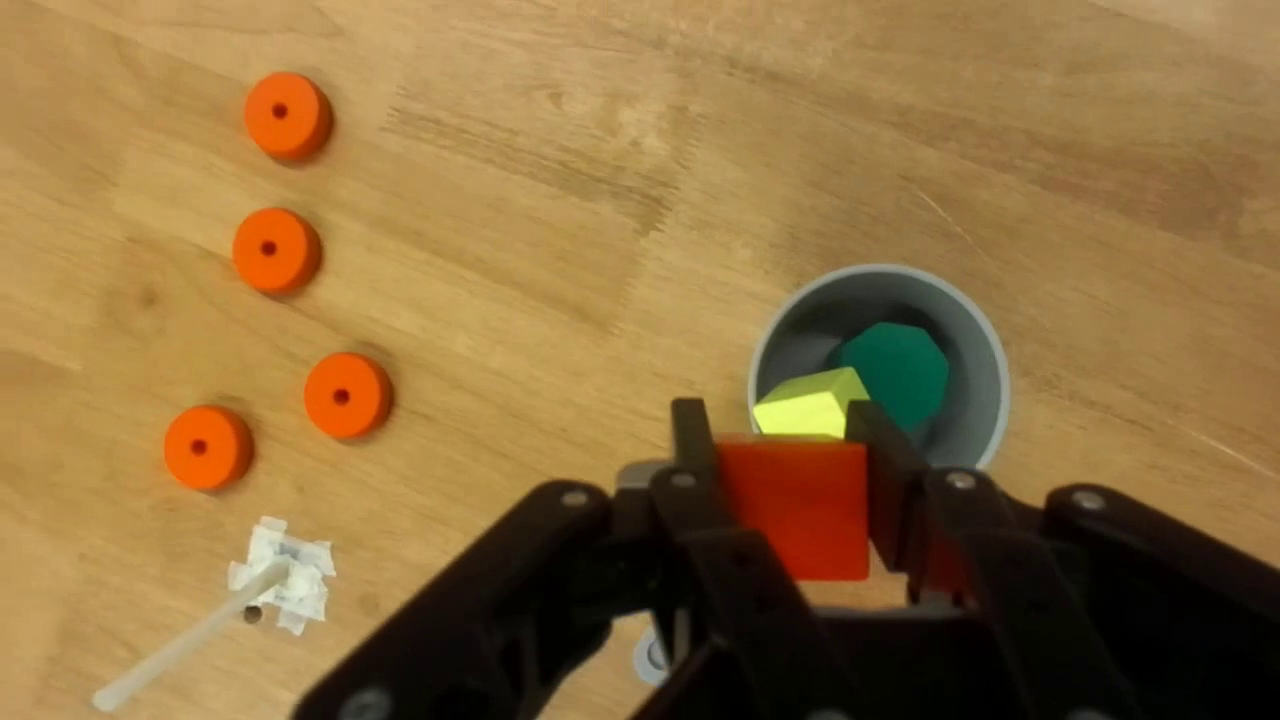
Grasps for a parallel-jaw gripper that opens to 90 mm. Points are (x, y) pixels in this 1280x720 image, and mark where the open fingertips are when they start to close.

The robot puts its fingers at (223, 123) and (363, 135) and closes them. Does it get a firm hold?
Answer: Yes

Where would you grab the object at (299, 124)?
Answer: [[261, 178], [326, 62]]

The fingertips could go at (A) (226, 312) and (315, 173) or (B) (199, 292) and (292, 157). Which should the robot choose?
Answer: A

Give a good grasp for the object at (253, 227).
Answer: [[265, 313], [299, 188]]

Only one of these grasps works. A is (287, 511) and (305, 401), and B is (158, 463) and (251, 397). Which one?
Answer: B

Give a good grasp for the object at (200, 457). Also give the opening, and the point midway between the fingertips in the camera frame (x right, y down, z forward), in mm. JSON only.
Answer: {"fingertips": [[206, 381], [220, 508]], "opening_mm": 58, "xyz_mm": [-195, 37, 333]}

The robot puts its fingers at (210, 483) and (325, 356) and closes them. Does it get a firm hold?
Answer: No

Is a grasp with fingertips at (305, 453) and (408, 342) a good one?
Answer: Yes

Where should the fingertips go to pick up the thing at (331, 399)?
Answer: [[349, 331], [354, 460]]

